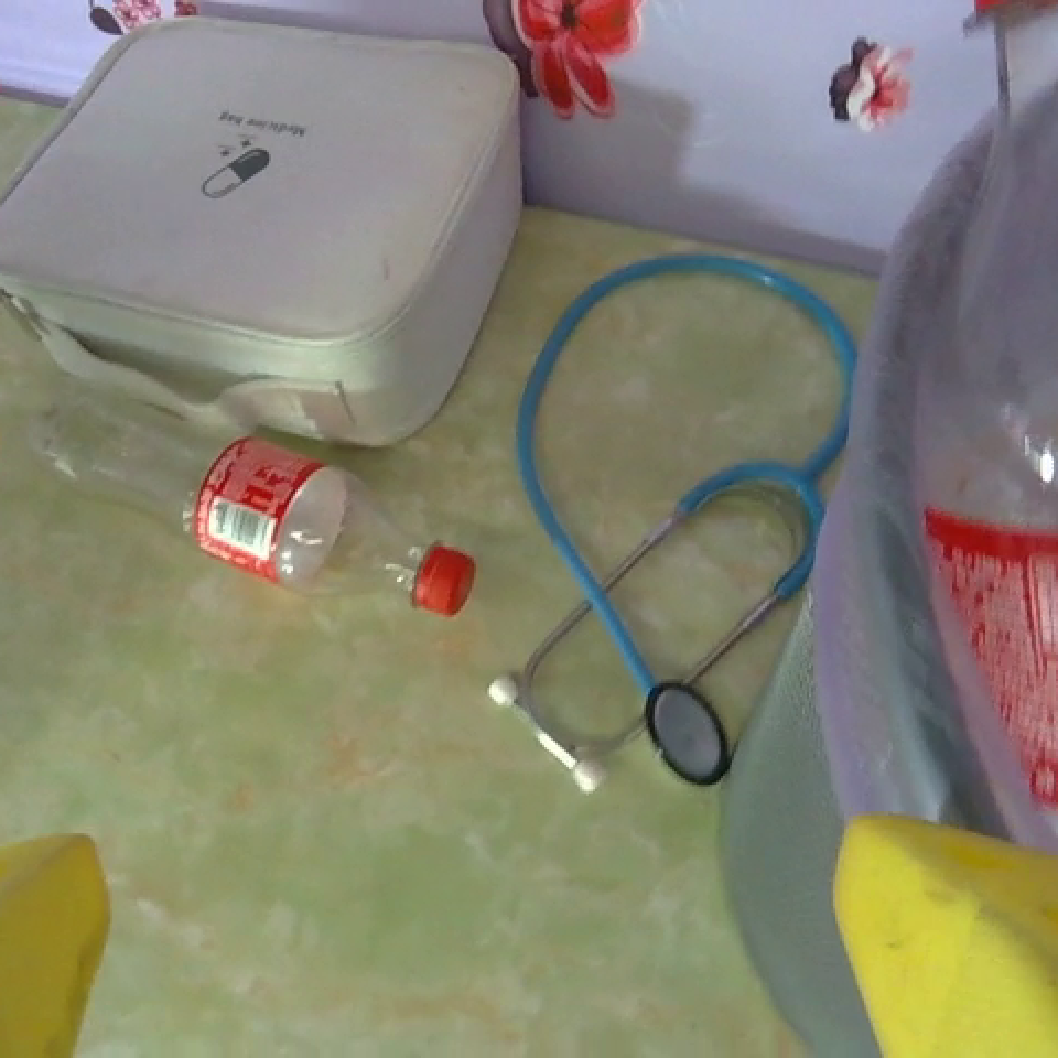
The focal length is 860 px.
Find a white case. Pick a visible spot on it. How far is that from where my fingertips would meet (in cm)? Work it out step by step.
Where the fingertips would meet: at (469, 866), depth: about 9.3 cm
White case: at (263, 219), depth: about 42.8 cm
Forward = object depth - fingertip depth = 42.8 - 9.3 = 33.5 cm
Right of the fingertips: about -9.7 cm
Down from the fingertips: about -19.2 cm
Distance = sqrt(forward^2 + right^2 + down^2) = sqrt(33.5^2 + (-9.7)^2 + (-19.2)^2) = 39.8 cm
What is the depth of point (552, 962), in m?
0.341
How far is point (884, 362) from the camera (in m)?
0.128
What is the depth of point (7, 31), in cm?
61.9
